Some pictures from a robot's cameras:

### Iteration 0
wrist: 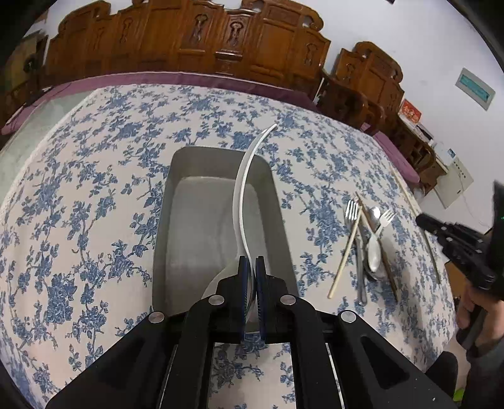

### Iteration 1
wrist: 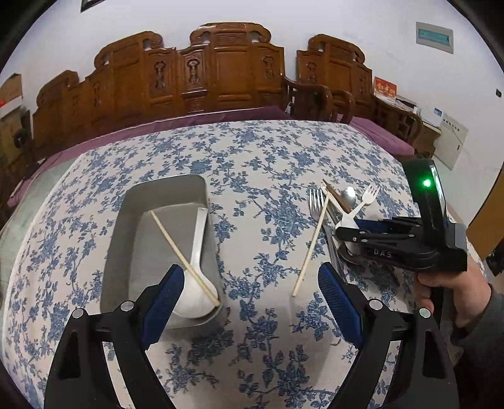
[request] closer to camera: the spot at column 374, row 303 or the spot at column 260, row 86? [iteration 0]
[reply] spot at column 374, row 303
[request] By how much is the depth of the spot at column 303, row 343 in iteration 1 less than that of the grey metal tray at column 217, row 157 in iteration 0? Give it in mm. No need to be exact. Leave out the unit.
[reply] 87

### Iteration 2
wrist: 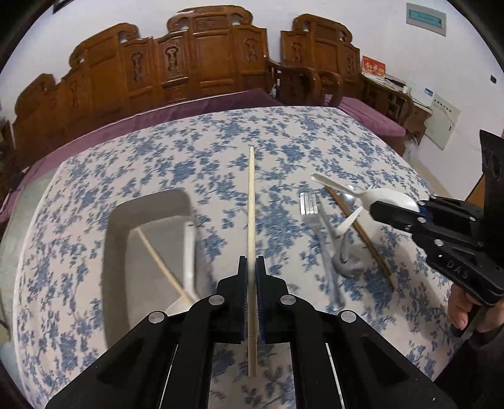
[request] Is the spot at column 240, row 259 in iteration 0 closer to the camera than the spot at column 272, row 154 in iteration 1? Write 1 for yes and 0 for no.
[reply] 1
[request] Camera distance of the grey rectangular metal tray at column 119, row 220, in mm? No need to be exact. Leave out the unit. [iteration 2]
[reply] 229
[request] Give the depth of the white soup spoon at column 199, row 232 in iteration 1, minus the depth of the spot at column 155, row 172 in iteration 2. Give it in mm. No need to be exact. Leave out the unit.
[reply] -121
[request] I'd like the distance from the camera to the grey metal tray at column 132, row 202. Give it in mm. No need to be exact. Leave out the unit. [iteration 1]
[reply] 247
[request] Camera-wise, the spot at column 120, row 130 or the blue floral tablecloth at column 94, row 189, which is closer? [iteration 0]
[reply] blue floral tablecloth at column 94, row 189
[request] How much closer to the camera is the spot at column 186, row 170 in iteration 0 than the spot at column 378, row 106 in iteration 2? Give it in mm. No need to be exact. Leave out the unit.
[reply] 800
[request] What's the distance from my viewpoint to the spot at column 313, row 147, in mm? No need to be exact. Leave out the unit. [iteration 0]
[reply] 417
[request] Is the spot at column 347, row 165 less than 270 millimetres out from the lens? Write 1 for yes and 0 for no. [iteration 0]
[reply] 0
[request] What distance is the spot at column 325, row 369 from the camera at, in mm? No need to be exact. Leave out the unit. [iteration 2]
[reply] 42
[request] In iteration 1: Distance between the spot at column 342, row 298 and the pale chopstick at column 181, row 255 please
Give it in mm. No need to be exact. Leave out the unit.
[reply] 188
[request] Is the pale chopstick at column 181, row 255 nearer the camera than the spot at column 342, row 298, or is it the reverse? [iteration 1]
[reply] spot at column 342, row 298
